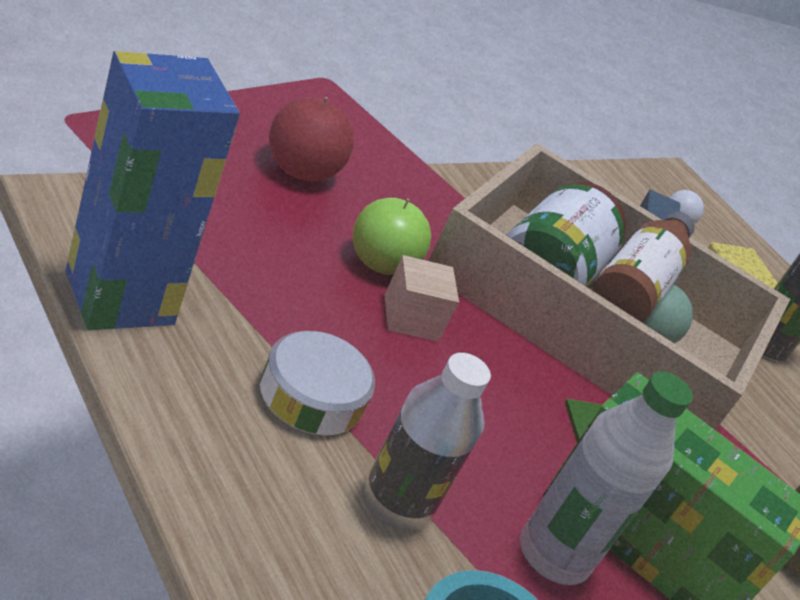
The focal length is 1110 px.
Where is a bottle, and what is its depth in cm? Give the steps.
Location: (427, 445)
Edges: (395, 422), (466, 459)
Size in the image = sqrt((466 - 395)**2 + (459 - 422)**2) = 80 px
Physical size ~ 5.5 cm
Depth = focal length * physical size / size in the image = 1110 * 5.5 / 80 = 76.3 cm
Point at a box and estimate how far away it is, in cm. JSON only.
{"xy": [148, 188], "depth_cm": 77.2}
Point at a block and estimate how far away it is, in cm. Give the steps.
Location: (421, 298)
Edges: (412, 335), (430, 262)
Size in the image = sqrt((430 - 412)**2 + (335 - 262)**2) = 75 px
Physical size ~ 6.6 cm
Depth = focal length * physical size / size in the image = 1110 * 6.6 / 75 = 97.7 cm
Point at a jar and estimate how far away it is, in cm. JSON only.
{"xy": [574, 230], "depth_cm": 102.4}
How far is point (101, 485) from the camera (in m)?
1.535
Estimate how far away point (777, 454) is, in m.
1.033
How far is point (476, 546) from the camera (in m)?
0.817
